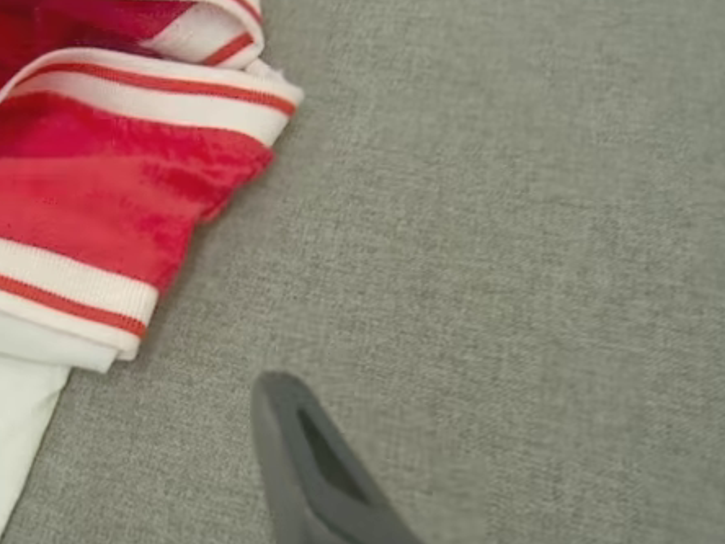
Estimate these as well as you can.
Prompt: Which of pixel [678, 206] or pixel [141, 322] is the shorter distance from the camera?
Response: Pixel [141, 322]

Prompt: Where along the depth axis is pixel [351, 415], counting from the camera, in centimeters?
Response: ~17.7 centimeters

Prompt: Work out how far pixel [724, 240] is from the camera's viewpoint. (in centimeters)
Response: ~21.2 centimeters

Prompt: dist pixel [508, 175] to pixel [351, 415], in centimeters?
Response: ~7.8 centimeters

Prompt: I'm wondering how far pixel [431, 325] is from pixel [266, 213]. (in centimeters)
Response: ~4.9 centimeters

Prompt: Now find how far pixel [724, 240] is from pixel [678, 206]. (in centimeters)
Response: ~1.2 centimeters

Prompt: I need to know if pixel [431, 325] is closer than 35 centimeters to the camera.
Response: Yes

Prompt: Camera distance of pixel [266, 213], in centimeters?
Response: ~20.6 centimeters

